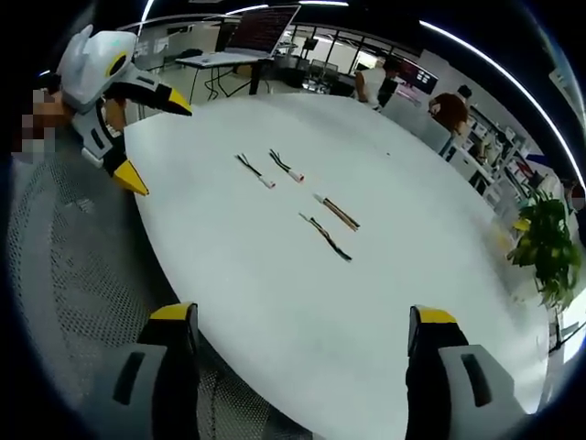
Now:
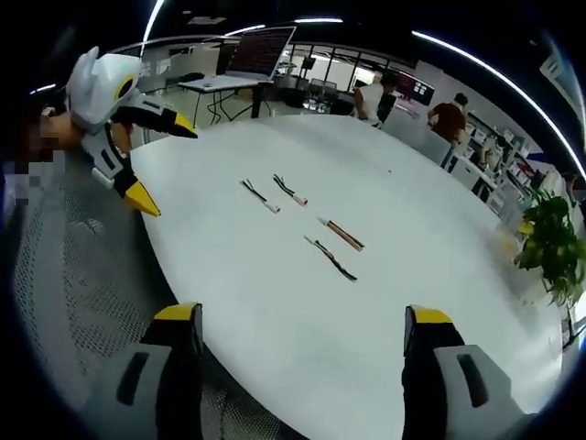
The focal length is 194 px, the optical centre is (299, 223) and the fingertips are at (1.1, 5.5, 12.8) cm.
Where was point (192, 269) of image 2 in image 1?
[184, 247]
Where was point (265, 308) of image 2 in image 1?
[258, 288]
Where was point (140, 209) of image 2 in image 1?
[129, 188]
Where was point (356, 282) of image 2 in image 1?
[351, 263]
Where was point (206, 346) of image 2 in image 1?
[200, 334]
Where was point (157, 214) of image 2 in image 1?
[146, 194]
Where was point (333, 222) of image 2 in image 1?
[329, 200]
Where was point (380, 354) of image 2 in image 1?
[376, 341]
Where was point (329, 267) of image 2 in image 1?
[324, 246]
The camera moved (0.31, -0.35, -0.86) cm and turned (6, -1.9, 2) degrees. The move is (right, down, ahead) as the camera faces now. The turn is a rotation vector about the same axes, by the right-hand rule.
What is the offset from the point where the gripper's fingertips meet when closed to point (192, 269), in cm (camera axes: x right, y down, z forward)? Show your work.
Match in image 1: (184, 247)
Lens distortion: too large to triangulate
Depth by eye ≈ 19.8 cm
Right of the camera ≈ -12.5 cm
Down from the camera ≈ 5.4 cm
Offset = (right, down, depth) - fingertips = (-12.5, 5.4, 19.8) - (1.1, 5.5, 12.8) = (-13.6, -0.1, 7.0) cm
Between the fingers? no
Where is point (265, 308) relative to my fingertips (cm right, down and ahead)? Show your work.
Match in image 1: (258, 288)
Lens distortion: small
Corrected for the turn = (258, 288) rotated by (-6, 1.9, -2) degrees = (266, 312)
Shift in y = 312 - 308 = 4 px, too small to triangulate
Depth by eye ≈ 18.8 cm
Right of the camera ≈ -3.6 cm
Down from the camera ≈ 8.9 cm
Offset = (right, down, depth) - fingertips = (-3.6, 8.9, 18.8) - (1.1, 5.5, 12.8) = (-4.7, 3.4, 6.0) cm
Between the fingers? no
